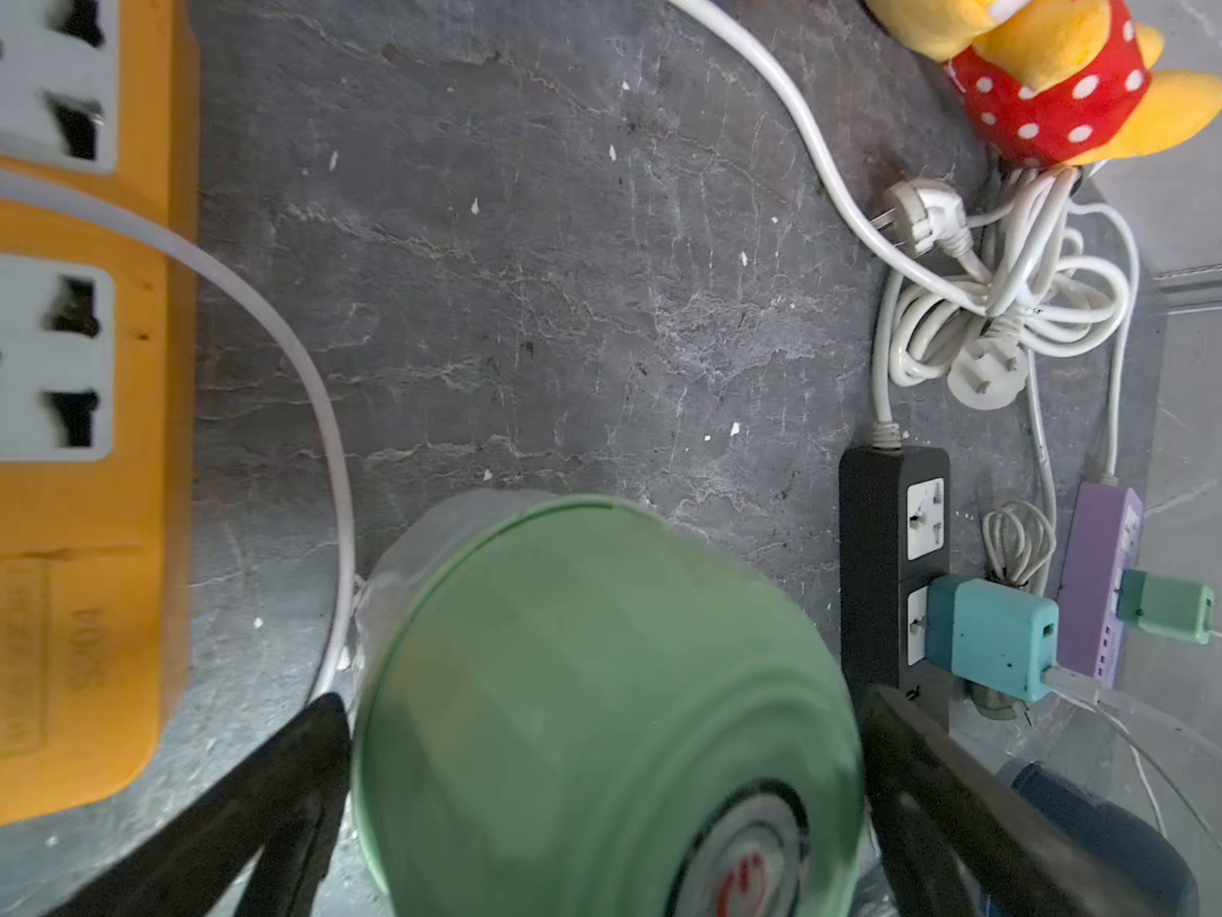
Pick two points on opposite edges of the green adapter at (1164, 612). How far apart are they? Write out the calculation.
True size ≈ 4.3 cm
Opposite edges: (1160, 635), (1173, 577)
Apparent size = sqrt((1173 - 1160)^2 + (635 - 577)^2) = 59 px
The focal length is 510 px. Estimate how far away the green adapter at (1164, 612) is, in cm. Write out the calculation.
Depth = focal length * true size / apparent size = 510 * 4.3 / 59 = 37.2 cm
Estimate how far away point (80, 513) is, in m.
0.10
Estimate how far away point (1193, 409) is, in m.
0.58
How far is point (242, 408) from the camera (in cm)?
13.2
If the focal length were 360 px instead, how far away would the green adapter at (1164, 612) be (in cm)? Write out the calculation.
Depth = focal length * true size / apparent size = 360 * 4.3 / 59 = 26.2 cm
